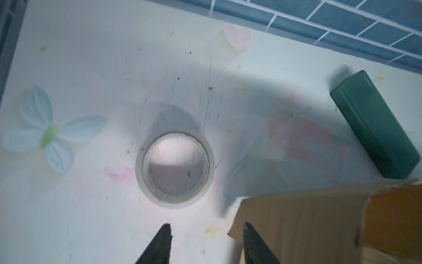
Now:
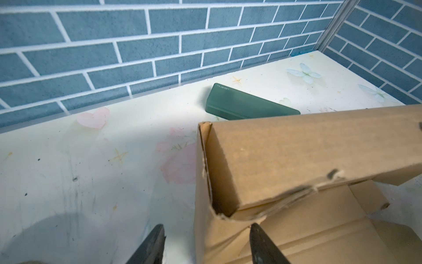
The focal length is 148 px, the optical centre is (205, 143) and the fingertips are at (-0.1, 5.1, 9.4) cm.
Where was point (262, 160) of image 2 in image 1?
out of view
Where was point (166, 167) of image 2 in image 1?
[273, 125]
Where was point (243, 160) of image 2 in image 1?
out of view
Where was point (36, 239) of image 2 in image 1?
[179, 118]
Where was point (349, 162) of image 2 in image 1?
out of view
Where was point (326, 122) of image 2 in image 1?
out of view
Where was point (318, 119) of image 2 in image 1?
out of view
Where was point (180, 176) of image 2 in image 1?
[280, 140]
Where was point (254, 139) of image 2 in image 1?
out of view
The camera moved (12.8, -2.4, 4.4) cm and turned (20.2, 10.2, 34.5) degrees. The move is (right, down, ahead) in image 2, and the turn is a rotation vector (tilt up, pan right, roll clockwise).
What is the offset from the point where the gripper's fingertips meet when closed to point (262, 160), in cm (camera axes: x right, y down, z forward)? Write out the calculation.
In image 1: out of view, so can't triangulate
Depth by eye ≈ 8.5 cm
Right of the camera = (x − centre x) × depth / focal length = (262 − 205) × 8.5 / 148 = 3.3 cm
Down from the camera = (y − centre y) × depth / focal length = (160 − 143) × 8.5 / 148 = 1.0 cm
Offset = (right, down, depth) − fingertips = (3.3, 1.0, 8.5) − (-0.1, 5.1, 9.4) = (3.4, -4.1, -0.9) cm
Would the fingertips close on that exact spot? no
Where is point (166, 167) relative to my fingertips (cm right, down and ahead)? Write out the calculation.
In image 1: (273, 125)
Lens distortion: small
Corrected for the turn = (273, 125) rotated by (-20.2, -10.2, -34.5) degrees = (238, 149)
Disparity in x = 238 − 166 = 72 px
Pixels from centre = 238 − 205 = 33 px
Depth = (focal length × move right − pixels from centre × move ahead) / disparity = (148 × 12.8 − 33 × 4.4) / 72 = (1894.4 − 145.2) / 72 = 1749.2 / 72 = 24.3 cm
Right of the camera ≈ -6.4 cm
Down from the camera ≈ 3.6 cm
Offset = (right, down, depth) − fingertips = (-6.4, 3.6, 24.3) − (-0.1, 5.1, 9.4) = (-6.3, -1.5, 14.9) cm
Would the fingertips close on that exact spot? no
